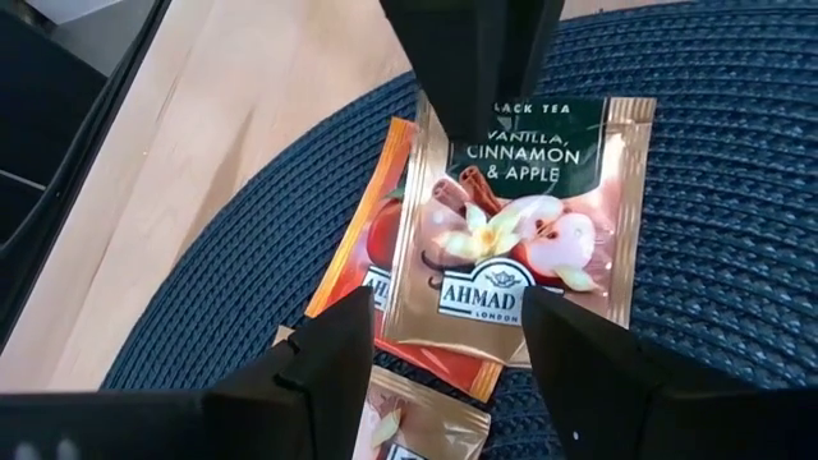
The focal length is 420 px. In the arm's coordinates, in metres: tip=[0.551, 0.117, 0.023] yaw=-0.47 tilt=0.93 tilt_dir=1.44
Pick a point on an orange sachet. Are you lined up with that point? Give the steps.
Orange sachet: pixel (371, 249)
Going straight down, the gripper lands at: (466, 309)
Error right in the image ≈ -0.031 m
Error up in the image ≈ 0.024 m
Image right, in the arm's axes = (cos(yaw), sin(yaw)) = (cos(-0.47), sin(-0.47)) = (0.892, -0.453)
Image up, in the arm's axes = (-sin(yaw), cos(yaw)) = (0.453, 0.892)
Move = error right · image right + error up · image up = -0.031 · (0.892, -0.453) + 0.024 · (0.453, 0.892) = (-0.017, 0.035) m
Target = tip + move = (0.551, 0.117) + (-0.017, 0.035) = (0.534, 0.152) m
Length of the move = √((-0.017)² + 0.035²) = 0.039 m
Lined up (within 0.02 m)? 0.039 ≥ 0.02, so no
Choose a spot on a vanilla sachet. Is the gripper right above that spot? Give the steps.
Vanilla sachet: pixel (519, 237)
Going straight down, the gripper lands at: (466, 309)
Error right in the image ≈ 0.018 m
Error up in the image ≈ 0.018 m
Image right, in the arm's axes = (cos(yaw), sin(yaw)) = (cos(-0.47), sin(-0.47)) = (0.892, -0.453)
Image up, in the arm's axes = (-sin(yaw), cos(yaw)) = (0.453, 0.892)
Move = error right · image right + error up · image up = 0.018 · (0.892, -0.453) + 0.018 · (0.453, 0.892) = (0.024, 0.008) m
Target = tip + move = (0.551, 0.117) + (0.024, 0.008) = (0.575, 0.125) m
Length of the move = √(0.024² + 0.008²) = 0.025 m
Lined up (within 0.02 m)? 0.025 ≥ 0.02, so no
